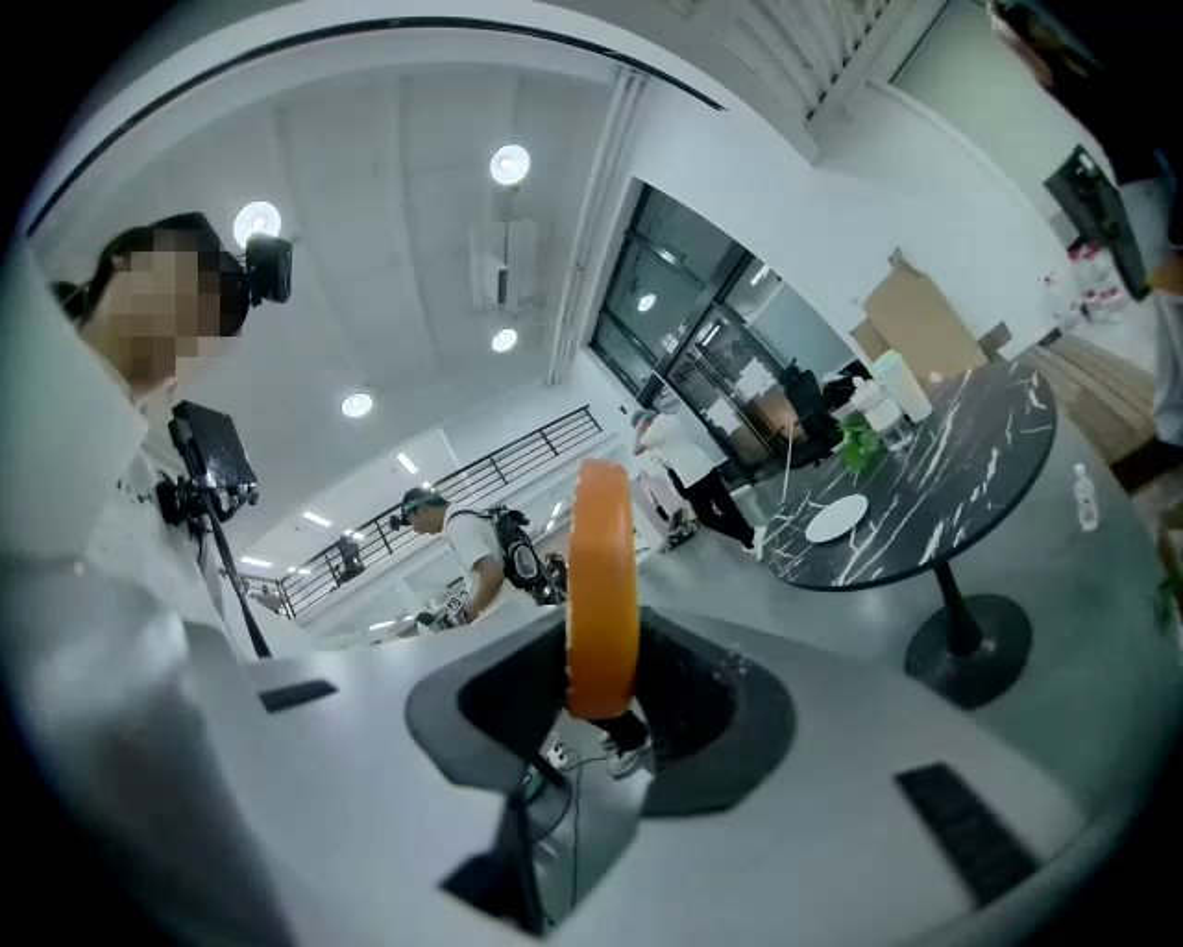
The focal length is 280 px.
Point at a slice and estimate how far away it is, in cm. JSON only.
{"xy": [601, 589], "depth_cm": 8.5}
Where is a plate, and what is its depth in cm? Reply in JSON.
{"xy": [838, 518], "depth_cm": 50.1}
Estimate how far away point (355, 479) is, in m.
4.539
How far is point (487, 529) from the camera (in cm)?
127.9
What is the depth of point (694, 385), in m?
4.479
